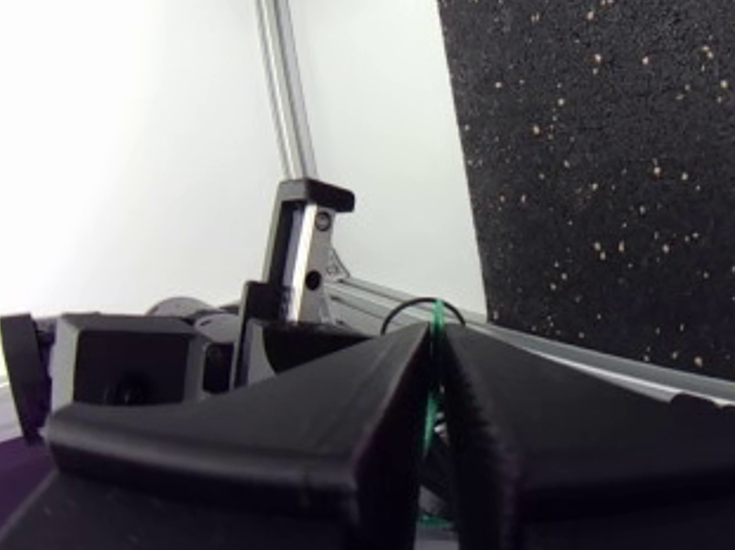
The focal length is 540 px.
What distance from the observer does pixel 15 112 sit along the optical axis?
23.33 inches

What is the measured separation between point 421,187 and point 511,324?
0.181 m

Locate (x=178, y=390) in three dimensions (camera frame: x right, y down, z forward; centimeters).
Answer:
(-6.6, 4.1, 17.6)

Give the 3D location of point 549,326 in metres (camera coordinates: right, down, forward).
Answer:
(0.163, 0.050, 0.468)

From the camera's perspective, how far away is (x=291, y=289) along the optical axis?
180mm

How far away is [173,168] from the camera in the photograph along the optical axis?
72.9 cm

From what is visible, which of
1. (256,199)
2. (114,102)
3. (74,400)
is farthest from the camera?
(256,199)

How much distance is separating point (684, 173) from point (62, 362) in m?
0.357

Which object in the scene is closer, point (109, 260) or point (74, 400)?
point (74, 400)

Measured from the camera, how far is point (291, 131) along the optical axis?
768 millimetres

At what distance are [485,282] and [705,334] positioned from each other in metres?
0.233

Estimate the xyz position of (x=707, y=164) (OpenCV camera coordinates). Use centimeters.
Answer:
(21.6, -6.6, 28.8)

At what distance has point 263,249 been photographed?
821mm

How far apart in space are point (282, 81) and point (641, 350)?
60.6 cm

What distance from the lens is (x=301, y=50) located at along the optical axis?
0.728 metres

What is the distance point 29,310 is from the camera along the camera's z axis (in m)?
0.648

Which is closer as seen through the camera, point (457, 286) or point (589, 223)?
point (589, 223)

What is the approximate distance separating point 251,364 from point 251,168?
0.677 metres

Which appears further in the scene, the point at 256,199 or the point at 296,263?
the point at 256,199

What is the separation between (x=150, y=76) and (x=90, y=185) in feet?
0.570

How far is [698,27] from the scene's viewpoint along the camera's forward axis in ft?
0.848

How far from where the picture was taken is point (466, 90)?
1.492 feet

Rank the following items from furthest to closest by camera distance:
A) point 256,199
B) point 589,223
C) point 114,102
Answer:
1. point 256,199
2. point 114,102
3. point 589,223
